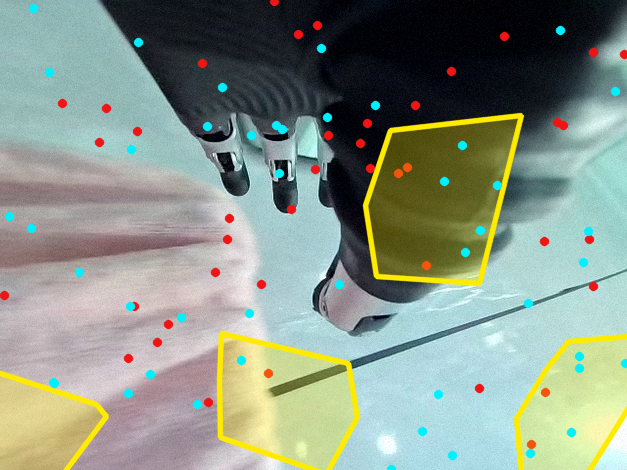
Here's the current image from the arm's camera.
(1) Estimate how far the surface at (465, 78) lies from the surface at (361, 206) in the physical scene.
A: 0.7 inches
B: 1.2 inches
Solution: B: 1.2 inches
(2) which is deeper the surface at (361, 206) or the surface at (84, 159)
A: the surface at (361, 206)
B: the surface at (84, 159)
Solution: B: the surface at (84, 159)
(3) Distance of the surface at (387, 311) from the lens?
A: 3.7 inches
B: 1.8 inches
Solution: A: 3.7 inches
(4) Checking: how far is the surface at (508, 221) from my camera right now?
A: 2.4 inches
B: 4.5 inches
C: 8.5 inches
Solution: A: 2.4 inches
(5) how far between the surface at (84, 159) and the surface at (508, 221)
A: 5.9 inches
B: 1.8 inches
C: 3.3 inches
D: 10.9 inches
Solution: A: 5.9 inches
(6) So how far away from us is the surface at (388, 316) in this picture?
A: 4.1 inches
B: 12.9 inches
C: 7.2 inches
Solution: A: 4.1 inches
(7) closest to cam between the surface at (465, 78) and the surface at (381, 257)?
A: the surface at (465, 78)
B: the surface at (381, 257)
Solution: A: the surface at (465, 78)
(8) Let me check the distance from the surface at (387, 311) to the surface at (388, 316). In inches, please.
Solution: 0.4 inches
